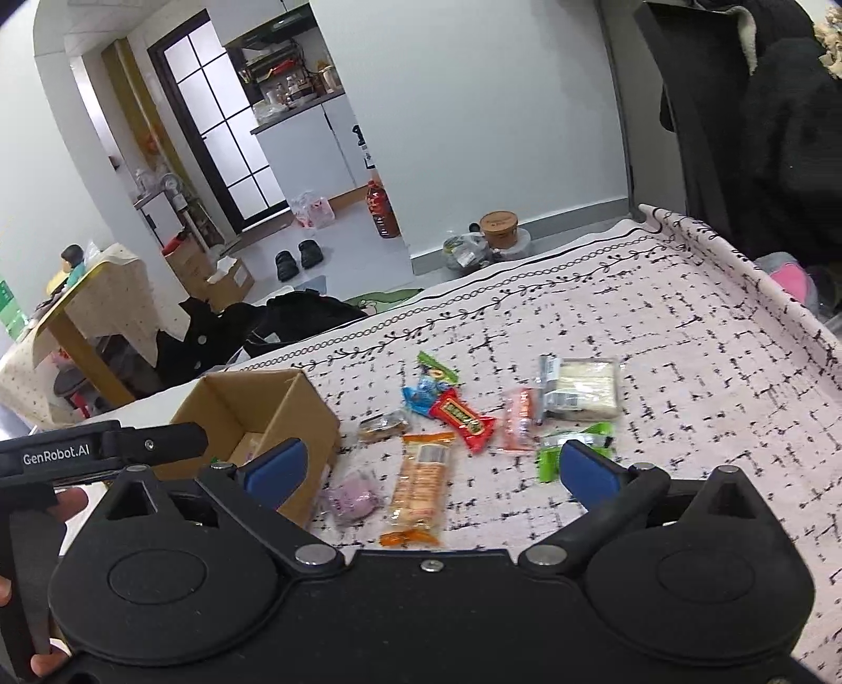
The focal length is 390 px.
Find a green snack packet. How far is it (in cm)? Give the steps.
Pixel: (437, 371)
Edge pixels: (417, 358), (458, 384)
Size in pixels = sqrt((458 - 417)**2 + (384 - 358)**2) = 49 px
True size ~ 4.8 cm
Distance from the camera = focal length * true size / size in pixels = 390 * 4.8 / 49 = 38.2 cm
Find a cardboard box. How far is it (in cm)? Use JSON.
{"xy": [232, 281], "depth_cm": 184.4}
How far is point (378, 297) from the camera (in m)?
1.503
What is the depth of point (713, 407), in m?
0.263
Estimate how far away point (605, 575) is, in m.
0.048
